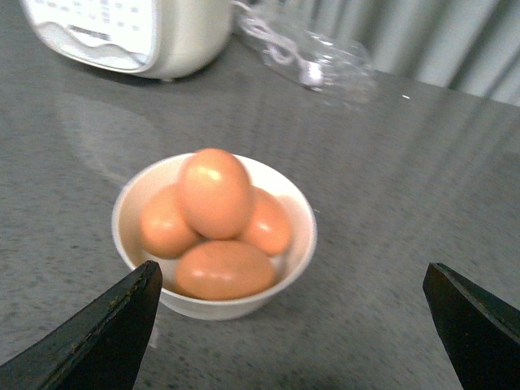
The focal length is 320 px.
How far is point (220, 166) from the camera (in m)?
0.167
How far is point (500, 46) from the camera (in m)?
0.522
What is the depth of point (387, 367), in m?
0.190
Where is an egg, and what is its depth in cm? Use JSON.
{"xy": [217, 270], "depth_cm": 16.8}
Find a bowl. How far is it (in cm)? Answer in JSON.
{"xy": [161, 174], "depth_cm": 21.2}
